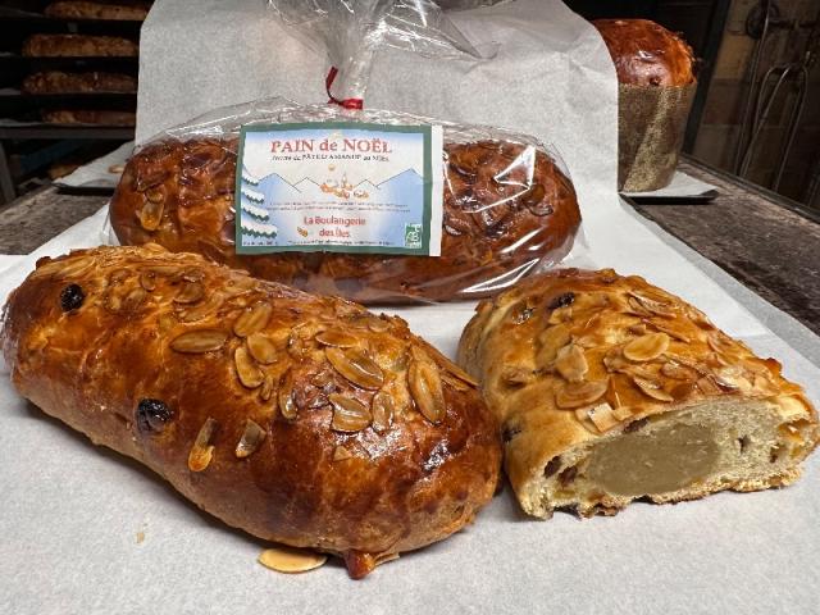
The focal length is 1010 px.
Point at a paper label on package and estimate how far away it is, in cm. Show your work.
Pixel: (338, 188)
Edge pixels: (236, 188), (441, 188)
Size in the image = 441 - 236 = 205 px
Actual size: about 9.4 cm
Distance = focal length * actual size / size in the image = 1010 * 9.4 / 205 = 46.3 cm
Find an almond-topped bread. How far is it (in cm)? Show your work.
Pixel: (628, 397)
Edge pixels: (459, 349), (812, 449)
Size in the image = sqrt((812 - 459)^2 + (449 - 349)^2) = 367 px
Actual size: about 13.3 cm
Distance = focal length * actual size / size in the image = 1010 * 13.3 / 367 = 36.6 cm
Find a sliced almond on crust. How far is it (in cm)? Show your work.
Pixel: (291, 560)
Edge pixels: (259, 559), (327, 560)
Size in the image = sqrt((327 - 259)^2 + (560 - 559)^2) = 68 px
Actual size: about 2.3 cm
Distance = focal length * actual size / size in the image = 1010 * 2.3 / 68 = 34.2 cm
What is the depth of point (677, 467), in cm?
36.5
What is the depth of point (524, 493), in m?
0.359
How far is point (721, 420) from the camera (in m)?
0.361
